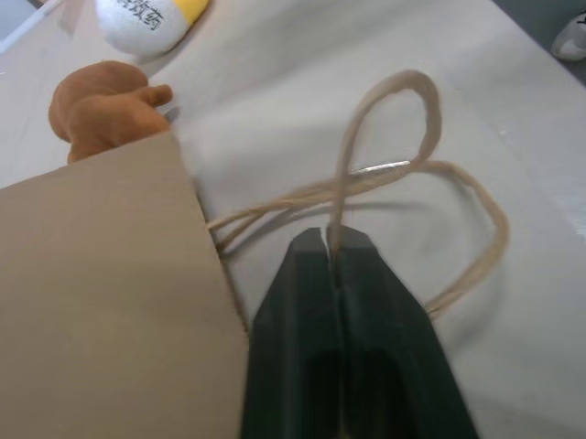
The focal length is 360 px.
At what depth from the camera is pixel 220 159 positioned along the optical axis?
19.2cm

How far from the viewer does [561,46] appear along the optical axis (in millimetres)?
124

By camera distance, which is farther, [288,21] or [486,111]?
[288,21]

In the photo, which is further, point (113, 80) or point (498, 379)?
point (113, 80)

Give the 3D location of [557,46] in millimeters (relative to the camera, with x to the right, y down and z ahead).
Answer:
(94, -63, 126)

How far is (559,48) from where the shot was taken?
12.5cm

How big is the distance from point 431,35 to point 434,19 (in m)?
0.01

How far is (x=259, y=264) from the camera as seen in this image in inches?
5.58

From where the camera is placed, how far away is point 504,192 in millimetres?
111

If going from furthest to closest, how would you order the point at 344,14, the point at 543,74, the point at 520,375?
1. the point at 344,14
2. the point at 543,74
3. the point at 520,375

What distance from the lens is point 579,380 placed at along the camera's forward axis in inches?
3.37

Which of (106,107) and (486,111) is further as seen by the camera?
(106,107)

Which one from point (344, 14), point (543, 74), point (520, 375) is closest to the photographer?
point (520, 375)

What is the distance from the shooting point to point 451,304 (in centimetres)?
10.3

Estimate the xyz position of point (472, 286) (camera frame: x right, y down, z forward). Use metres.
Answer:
(0.052, 0.019, 0.103)

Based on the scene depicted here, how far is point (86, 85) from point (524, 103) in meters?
0.23

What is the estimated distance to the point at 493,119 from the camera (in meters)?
0.12

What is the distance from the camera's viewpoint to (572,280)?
0.09 metres

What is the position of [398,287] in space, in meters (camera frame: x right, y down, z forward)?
(0.021, 0.013, 0.072)

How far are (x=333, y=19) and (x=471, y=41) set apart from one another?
0.08 m

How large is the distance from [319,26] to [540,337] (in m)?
0.19

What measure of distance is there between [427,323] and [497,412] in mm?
47

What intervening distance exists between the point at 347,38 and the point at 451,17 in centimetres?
5.1
